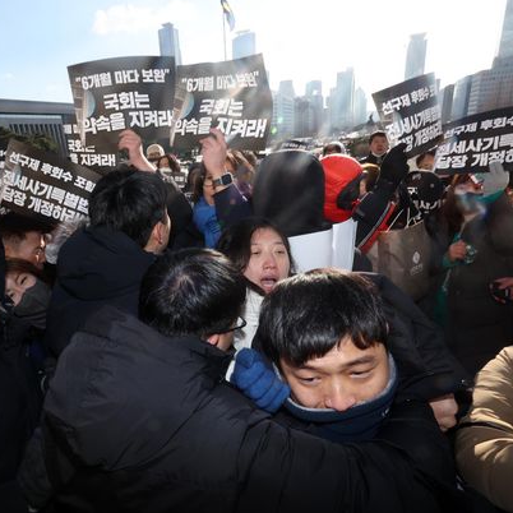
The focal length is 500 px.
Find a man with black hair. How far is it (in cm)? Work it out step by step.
Position in the image: (345, 355)
Endpoints: (255, 340), (460, 378)
Size in pixels = √((460 - 255)² + (378 - 340)²) = 208 px
Physical size ≈ 32.2 cm
Depth = focal length × physical size / size in pixels = 500 × 32.2 / 208 = 77.4 cm
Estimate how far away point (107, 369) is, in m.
0.62
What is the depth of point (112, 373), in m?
0.62
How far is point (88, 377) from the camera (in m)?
0.62
